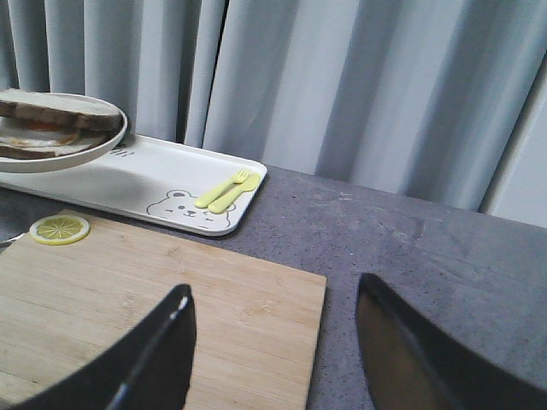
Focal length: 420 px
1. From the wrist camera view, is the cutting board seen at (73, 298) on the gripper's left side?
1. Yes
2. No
1
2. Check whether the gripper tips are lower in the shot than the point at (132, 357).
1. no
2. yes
1
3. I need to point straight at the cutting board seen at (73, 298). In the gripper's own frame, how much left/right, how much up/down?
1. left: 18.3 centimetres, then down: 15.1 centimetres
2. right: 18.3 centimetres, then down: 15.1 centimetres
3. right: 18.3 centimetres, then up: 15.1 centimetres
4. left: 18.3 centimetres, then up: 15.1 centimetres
1
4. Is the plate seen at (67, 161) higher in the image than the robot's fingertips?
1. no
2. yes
2
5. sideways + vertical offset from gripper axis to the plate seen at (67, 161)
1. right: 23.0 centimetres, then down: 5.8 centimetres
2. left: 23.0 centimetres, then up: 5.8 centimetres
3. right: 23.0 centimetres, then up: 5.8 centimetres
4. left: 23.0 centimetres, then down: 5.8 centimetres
4
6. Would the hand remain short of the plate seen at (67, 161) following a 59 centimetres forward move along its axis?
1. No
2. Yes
1
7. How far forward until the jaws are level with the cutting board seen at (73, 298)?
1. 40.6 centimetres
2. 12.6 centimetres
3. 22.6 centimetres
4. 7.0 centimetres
3
